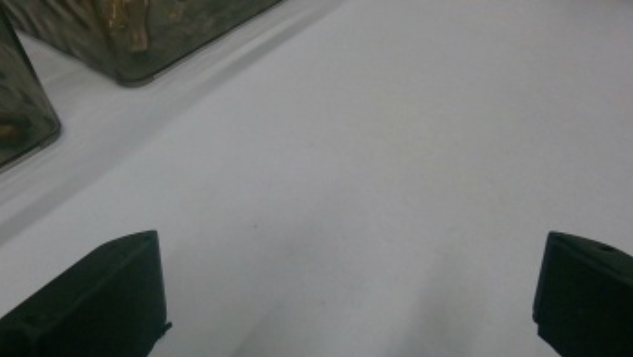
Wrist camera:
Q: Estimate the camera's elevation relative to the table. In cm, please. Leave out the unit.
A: 12.4
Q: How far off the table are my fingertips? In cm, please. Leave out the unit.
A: 3.0
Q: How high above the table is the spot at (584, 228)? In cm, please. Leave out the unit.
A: 0.0
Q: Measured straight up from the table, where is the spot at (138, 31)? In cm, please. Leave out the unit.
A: 2.6
